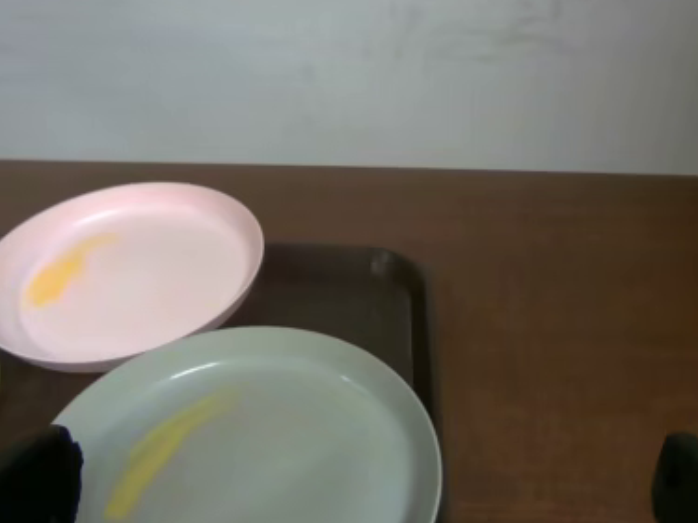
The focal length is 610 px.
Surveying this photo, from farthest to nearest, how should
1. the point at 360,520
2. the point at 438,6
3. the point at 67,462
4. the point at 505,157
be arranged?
the point at 505,157 → the point at 438,6 → the point at 360,520 → the point at 67,462

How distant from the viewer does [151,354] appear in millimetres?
337

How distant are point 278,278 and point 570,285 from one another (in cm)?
21.2

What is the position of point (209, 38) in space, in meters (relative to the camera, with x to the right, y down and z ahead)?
(-0.131, -0.211, 0.563)

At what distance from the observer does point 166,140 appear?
618mm

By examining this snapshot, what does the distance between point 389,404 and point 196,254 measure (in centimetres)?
20.1

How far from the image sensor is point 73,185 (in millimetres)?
584

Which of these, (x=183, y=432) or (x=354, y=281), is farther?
(x=354, y=281)

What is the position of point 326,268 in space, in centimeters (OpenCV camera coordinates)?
(-1.6, 0.5, 44.6)

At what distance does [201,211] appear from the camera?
470 millimetres

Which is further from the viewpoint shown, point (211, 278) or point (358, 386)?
point (211, 278)

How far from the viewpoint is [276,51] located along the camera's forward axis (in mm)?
567

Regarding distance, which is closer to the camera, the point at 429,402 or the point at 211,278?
the point at 429,402

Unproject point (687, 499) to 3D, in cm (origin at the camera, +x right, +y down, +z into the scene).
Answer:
(4.8, 3.4, 8.5)

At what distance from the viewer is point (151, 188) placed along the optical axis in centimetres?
47.6

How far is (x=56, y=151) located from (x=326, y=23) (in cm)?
31.3

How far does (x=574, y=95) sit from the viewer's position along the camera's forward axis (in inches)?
22.67

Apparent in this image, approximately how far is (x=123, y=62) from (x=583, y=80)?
44.4cm

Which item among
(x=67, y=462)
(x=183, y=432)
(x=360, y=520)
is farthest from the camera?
(x=183, y=432)

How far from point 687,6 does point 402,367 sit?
0.44 metres

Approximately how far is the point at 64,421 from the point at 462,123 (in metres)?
0.44

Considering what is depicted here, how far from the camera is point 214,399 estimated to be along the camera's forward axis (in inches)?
13.08

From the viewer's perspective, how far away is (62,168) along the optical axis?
0.62 metres
